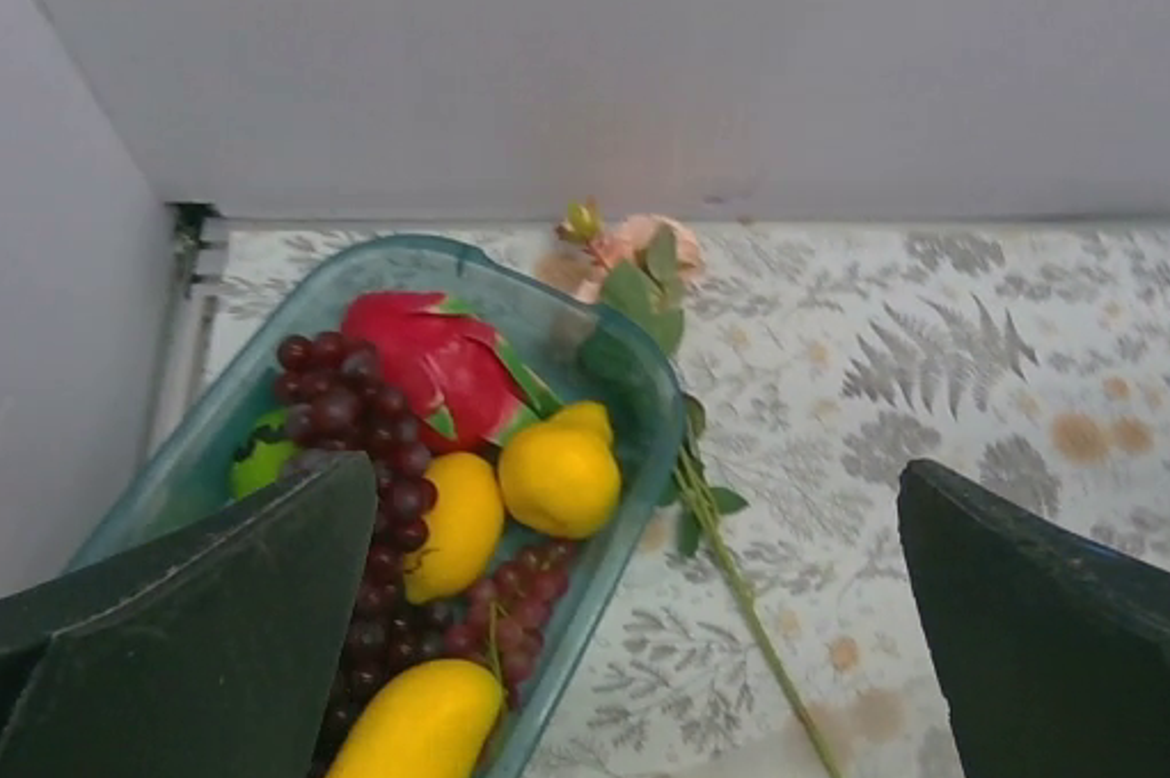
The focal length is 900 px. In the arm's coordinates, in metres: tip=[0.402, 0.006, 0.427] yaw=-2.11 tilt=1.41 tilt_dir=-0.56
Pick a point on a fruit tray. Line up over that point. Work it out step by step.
Fruit tray: pixel (591, 353)
Where the gripper would land: (561, 767)
Offset right in the picture ≈ 0.005 m
Offset up in the picture ≈ 0.233 m
Picture right, in the arm's axes = (cos(yaw), sin(yaw)) = (cos(-2.11), sin(-2.11)) = (-0.513, -0.858)
Picture up, in the arm's axes = (-sin(yaw), cos(yaw)) = (0.858, -0.513)
Move = offset right × picture right + offset up × picture up = 0.005 × (-0.513, -0.858) + 0.233 × (0.858, -0.513) = (0.197, -0.124) m
Goal = tip + move = (0.402, 0.006) + (0.197, -0.124) = (0.599, -0.118) m
Length of the move = √(0.197² + (-0.124)²) = 0.233 m
Lined up before the move (within 0.02 m)? 0.233 ≥ 0.02, so no
